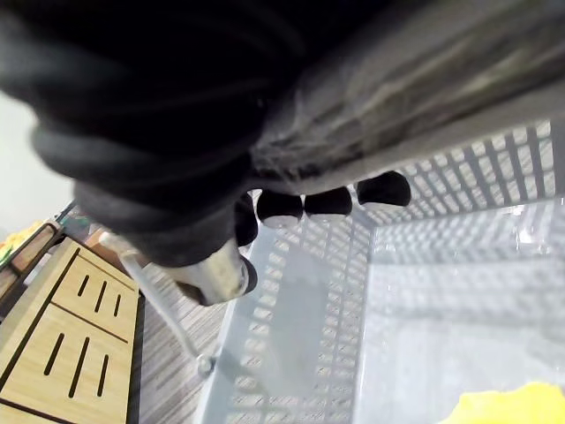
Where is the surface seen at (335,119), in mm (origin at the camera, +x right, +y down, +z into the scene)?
(15, -25, 64)

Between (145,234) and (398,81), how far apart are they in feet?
0.213

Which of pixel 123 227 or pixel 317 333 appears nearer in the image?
pixel 123 227

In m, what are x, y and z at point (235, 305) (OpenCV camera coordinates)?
(-0.032, 0.065, 0.210)

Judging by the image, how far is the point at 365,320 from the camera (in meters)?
0.312

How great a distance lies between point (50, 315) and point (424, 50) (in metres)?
1.291

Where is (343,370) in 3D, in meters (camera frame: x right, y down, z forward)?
(0.071, 0.154, 0.278)

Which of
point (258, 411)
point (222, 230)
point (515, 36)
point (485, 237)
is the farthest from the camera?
point (485, 237)

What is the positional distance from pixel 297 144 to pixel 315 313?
223 mm

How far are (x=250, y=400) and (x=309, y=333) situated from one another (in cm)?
8.1

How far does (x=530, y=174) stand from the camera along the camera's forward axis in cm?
24.0

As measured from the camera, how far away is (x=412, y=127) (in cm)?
6.4

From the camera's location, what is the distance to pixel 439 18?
0.141 ft

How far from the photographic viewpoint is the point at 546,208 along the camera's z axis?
0.259m

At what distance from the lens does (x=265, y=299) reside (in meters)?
0.230

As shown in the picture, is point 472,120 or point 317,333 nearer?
point 472,120

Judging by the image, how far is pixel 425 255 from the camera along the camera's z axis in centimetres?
31.5

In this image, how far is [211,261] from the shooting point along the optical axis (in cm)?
8.1

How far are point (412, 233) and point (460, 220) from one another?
0.052 metres

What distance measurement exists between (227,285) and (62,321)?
1.209m

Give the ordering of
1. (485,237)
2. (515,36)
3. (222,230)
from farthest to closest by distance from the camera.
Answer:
1. (485,237)
2. (222,230)
3. (515,36)

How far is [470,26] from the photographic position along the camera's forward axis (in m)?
0.043

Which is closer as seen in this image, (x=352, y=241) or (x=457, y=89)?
(x=457, y=89)
